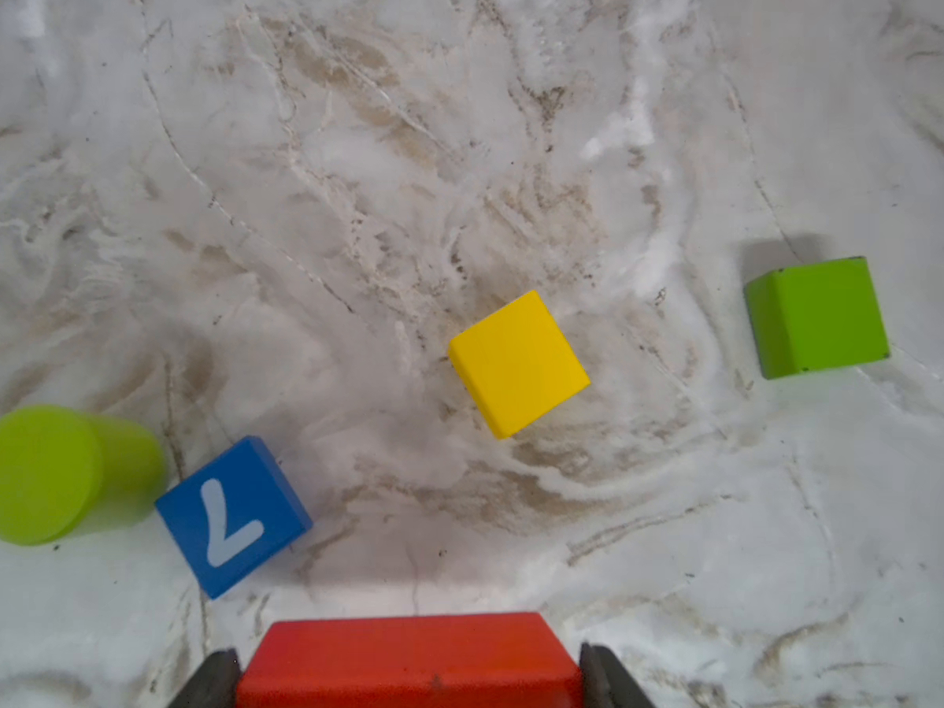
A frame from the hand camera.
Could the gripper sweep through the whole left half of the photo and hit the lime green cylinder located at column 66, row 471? Yes.
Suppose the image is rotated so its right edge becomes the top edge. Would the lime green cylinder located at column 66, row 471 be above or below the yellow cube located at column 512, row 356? Below.
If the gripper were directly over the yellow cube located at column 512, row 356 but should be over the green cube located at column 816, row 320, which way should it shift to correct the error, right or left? Right.
